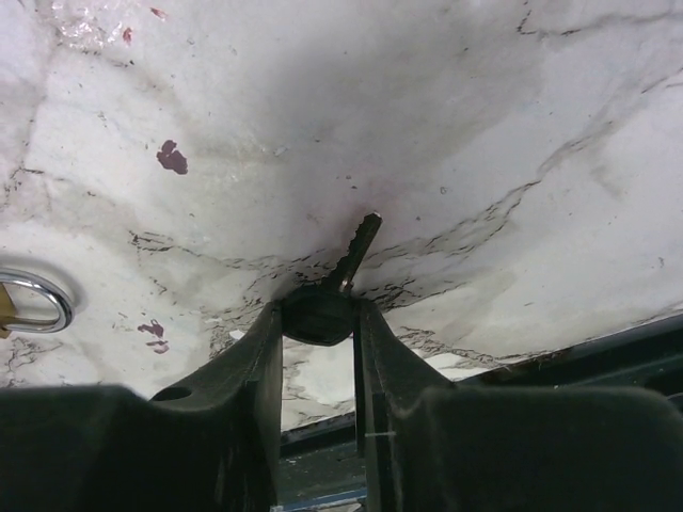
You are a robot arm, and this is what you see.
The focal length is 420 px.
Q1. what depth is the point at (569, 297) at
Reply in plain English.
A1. 143 millimeters.

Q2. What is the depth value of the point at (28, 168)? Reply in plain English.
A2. Depth: 114 millimeters.

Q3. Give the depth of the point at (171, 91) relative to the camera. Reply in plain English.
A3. That's 99 millimeters.

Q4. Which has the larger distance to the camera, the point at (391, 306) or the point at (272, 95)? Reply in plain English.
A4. The point at (391, 306) is deeper.

